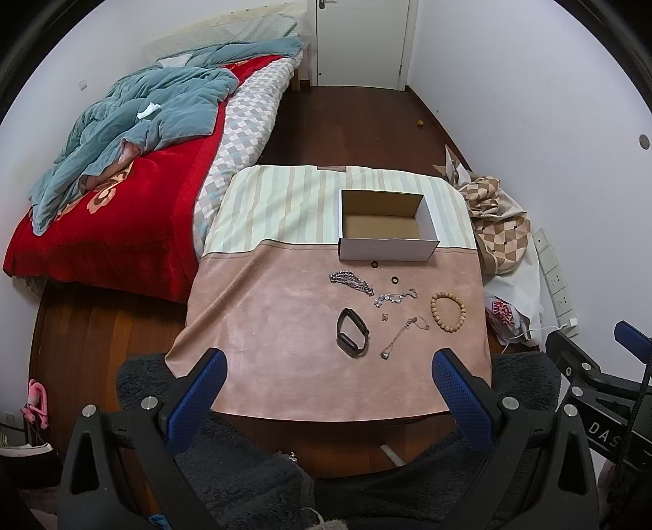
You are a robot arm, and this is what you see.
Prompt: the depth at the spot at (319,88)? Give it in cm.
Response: ~184.8 centimetres

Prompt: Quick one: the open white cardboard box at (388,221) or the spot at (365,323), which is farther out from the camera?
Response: The open white cardboard box at (388,221)

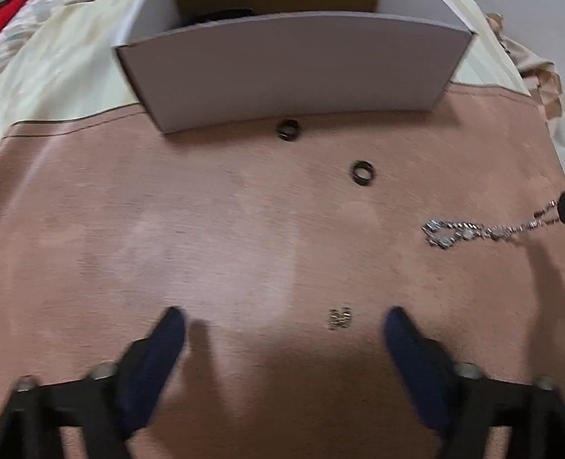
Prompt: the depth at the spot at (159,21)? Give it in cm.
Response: ~14.2 centimetres

